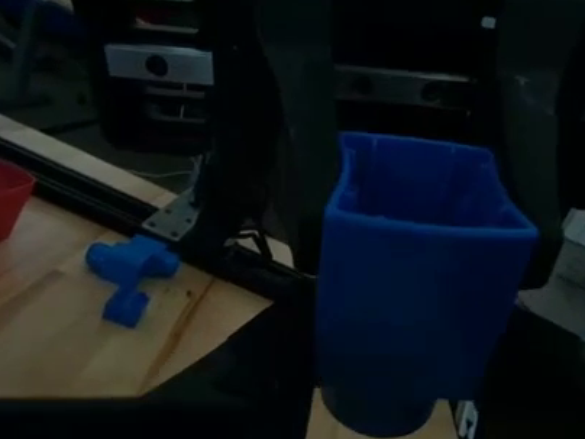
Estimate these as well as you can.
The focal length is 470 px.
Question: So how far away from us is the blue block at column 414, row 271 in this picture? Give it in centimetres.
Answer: 6.9

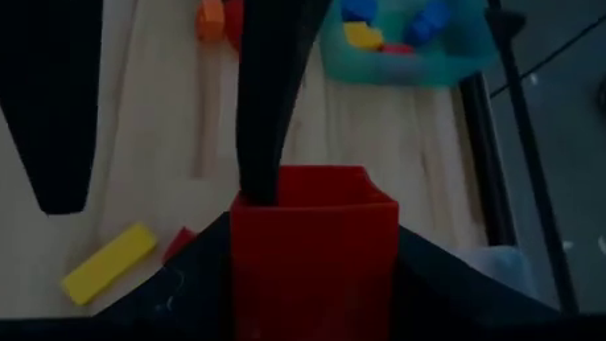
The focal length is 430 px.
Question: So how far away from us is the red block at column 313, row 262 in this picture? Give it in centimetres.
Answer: 8.1

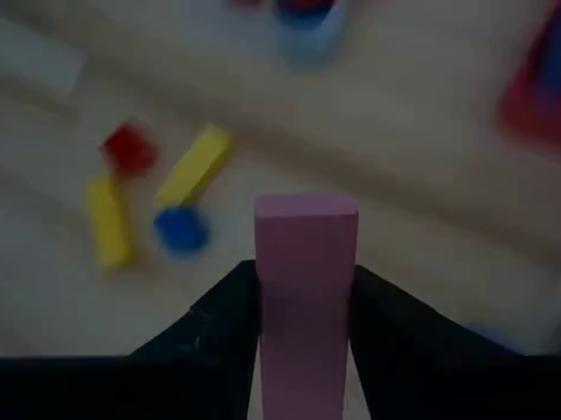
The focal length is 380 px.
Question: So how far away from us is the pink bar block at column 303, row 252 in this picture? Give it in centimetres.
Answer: 8.8

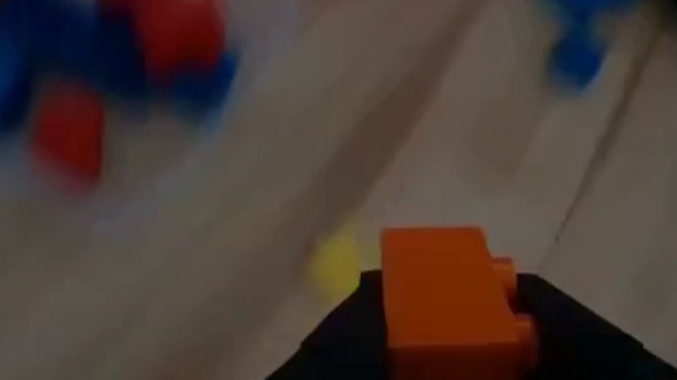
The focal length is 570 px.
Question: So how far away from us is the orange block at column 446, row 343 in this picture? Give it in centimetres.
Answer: 8.0

